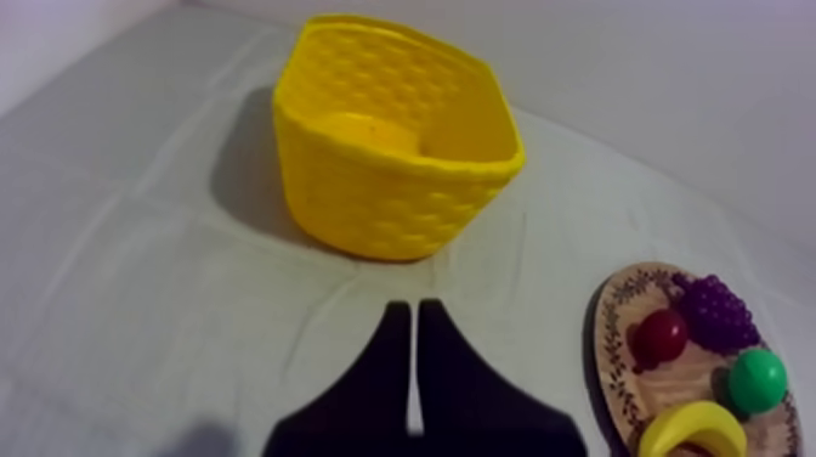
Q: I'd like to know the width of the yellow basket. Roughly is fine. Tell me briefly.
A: Approximately 0.18 m.
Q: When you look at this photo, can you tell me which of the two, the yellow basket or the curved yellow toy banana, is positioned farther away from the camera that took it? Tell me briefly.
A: The yellow basket sits farther back.
